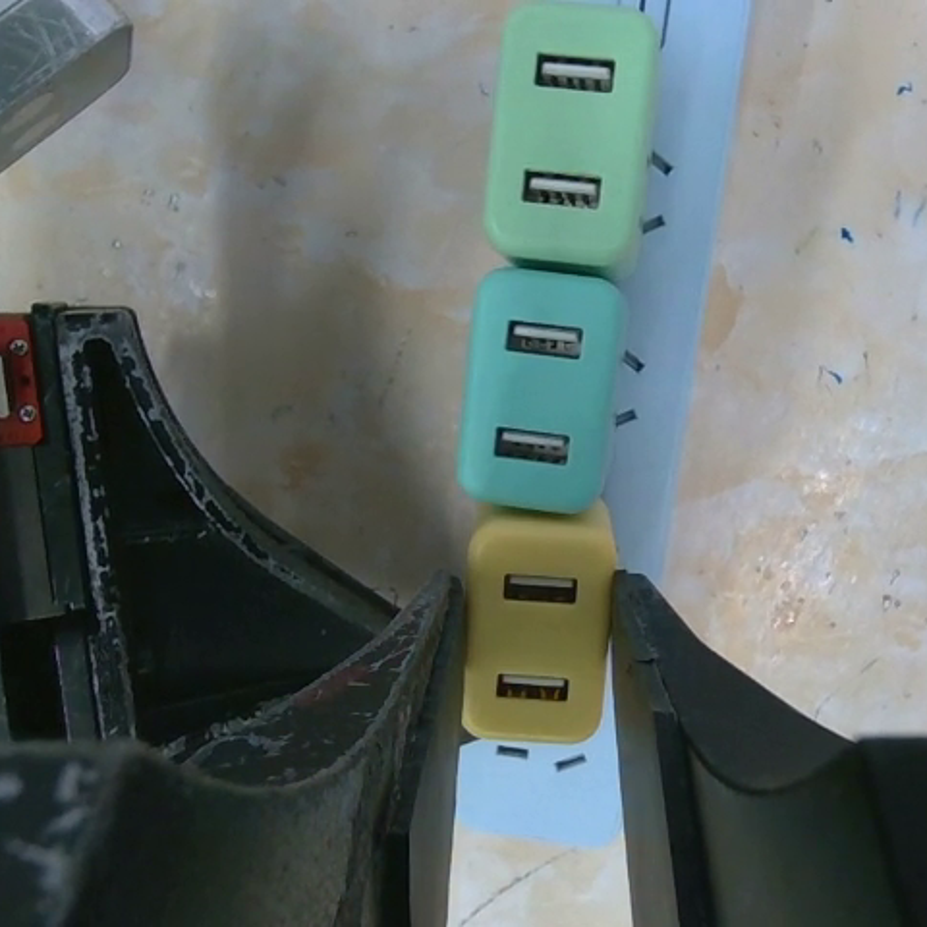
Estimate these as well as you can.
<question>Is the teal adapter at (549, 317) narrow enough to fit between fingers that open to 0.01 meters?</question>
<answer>no</answer>
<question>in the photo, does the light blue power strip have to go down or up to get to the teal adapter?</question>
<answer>up</answer>
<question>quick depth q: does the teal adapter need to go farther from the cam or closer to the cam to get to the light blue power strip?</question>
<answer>farther</answer>
